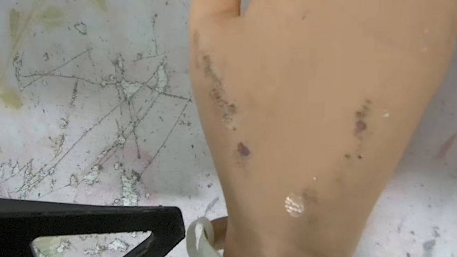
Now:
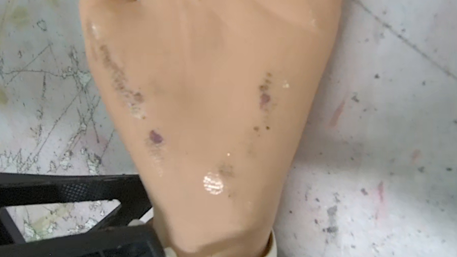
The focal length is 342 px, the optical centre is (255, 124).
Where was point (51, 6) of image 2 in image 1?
[97, 9]
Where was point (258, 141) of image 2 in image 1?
moved
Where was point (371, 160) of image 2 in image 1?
out of view
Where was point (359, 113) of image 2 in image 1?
out of view
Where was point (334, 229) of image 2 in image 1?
out of view
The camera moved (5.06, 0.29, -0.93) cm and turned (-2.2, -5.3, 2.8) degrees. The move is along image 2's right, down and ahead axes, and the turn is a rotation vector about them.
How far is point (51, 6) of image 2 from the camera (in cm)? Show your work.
In image 1: (97, 9)
Lens distortion: small, but non-square pixels can throw off triangulation
Depth ≈ 21.3 cm
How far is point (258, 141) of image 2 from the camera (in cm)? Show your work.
In image 1: it moved, so can't triangulate
Depth ≈ 10.7 cm
